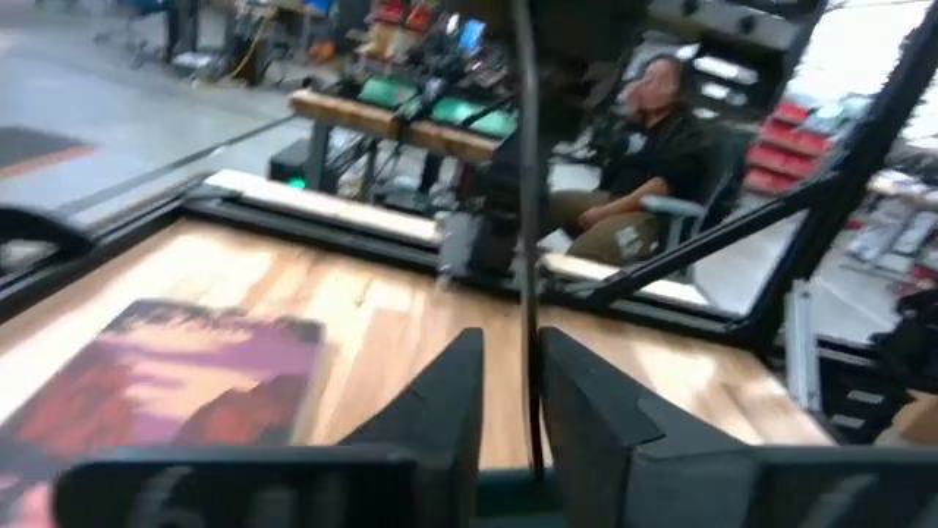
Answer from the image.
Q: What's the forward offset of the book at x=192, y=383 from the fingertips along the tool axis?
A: 179 millimetres more.
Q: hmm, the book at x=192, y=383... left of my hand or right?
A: Left, that's it.
